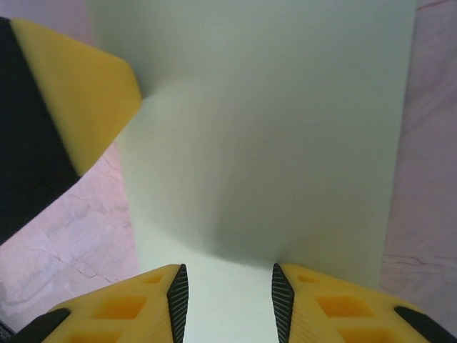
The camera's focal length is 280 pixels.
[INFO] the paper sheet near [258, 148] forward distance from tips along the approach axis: 1.1 cm.
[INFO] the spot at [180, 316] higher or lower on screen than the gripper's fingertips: Lower.
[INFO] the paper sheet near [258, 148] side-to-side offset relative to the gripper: Right by 0.8 cm.
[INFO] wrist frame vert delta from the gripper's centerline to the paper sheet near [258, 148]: Up by 4.2 cm.
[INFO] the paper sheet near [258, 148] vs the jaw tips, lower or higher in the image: Higher.
